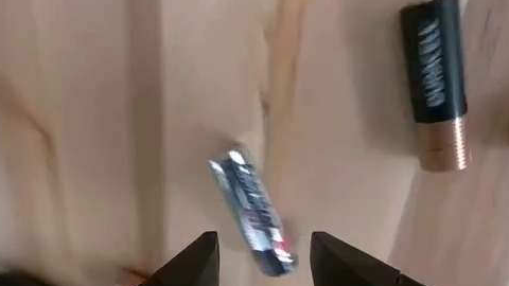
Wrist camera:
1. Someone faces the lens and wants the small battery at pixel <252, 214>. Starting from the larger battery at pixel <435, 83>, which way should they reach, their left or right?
right
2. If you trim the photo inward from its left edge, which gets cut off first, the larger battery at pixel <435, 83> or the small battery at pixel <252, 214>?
the small battery
